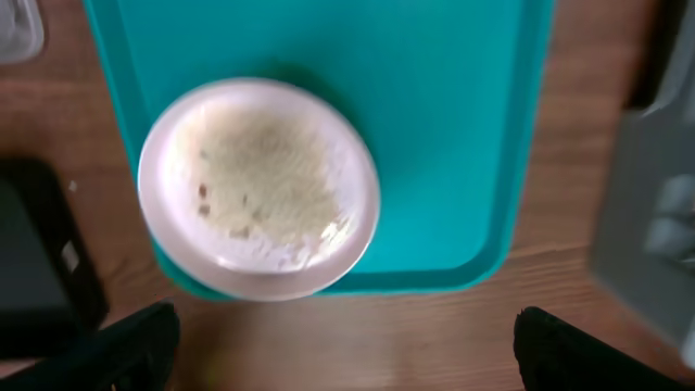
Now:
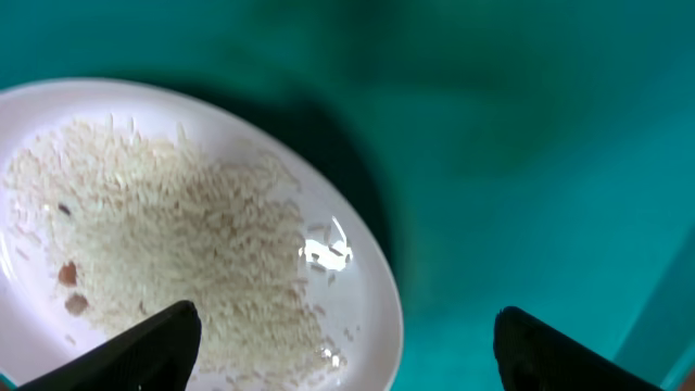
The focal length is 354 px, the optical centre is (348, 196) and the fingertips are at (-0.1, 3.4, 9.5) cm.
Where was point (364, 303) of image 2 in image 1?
[358, 182]
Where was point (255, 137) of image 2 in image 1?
[299, 100]
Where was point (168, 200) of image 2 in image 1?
[258, 138]
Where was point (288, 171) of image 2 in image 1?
[314, 115]
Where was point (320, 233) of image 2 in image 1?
[332, 146]
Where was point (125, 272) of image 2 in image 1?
[234, 183]
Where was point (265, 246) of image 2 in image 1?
[305, 157]
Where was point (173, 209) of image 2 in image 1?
[260, 143]
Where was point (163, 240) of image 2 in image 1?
[255, 161]
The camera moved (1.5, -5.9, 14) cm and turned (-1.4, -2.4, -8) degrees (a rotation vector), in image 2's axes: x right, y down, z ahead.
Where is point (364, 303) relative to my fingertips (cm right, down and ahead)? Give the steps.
Same point in image 1: (358, 182)
Lens distortion: small
With the camera's turn undone = (358, 182) rotated by (1.4, 2.4, 8) degrees = (375, 176)
Disparity in y = 176 − 303 = -127 px
Pixels from centre = 176 − 196 = -20 px
Depth = (focal length × move down − pixels from centre × move ahead) ÷ disparity = (354 × (-5.9) − (-20) × 14) ÷ (-127) = (-2088.6 − (-280)) ÷ (-127) = -1808.6 ÷ (-127) = 14.2 cm
Right of the camera = (x − centre x) × depth ÷ focal length = (364 − 348) × 14.2 ÷ 354 = 0.6 cm
Down from the camera = (y − centre y) × depth ÷ focal length = (303 − 196) × 14.2 ÷ 354 = 4.3 cm
From the fingertips = (right, down, depth) − fingertips = (0.6, 4.3, 14.2) − (-0.1, 3.4, 9.5) = (0.7, 0.9, 4.7) cm
Between the fingers? no
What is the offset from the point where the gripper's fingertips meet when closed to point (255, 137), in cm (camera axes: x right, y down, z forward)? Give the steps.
Same point in image 1: (299, 100)
Lens distortion: small
With the camera's turn undone = (299, 100) rotated by (1.4, 2.4, 8) degrees = (328, 86)
Disparity in x = 328 − 255 = 73 px
Pixels from centre = 328 − 348 = -20 px
Depth = (focal length × move right − pixels from centre × move ahead) ÷ disparity = (354 × 1.5 − (-20) × 14) ÷ 73 = (531 − (-280)) ÷ 73 = 811 ÷ 73 = 11.1 cm
Right of the camera = (x − centre x) × depth ÷ focal length = (255 − 348) × 11.1 ÷ 354 = -2.9 cm
Down from the camera = (y − centre y) × depth ÷ focal length = (137 − 196) × 11.1 ÷ 354 = -1.8 cm
From the fingertips = (right, down, depth) − fingertips = (-2.9, -1.8, 11.1) − (-0.1, 3.4, 9.5) = (-2.8, -5.2, 1.6) cm
Between the fingers? no
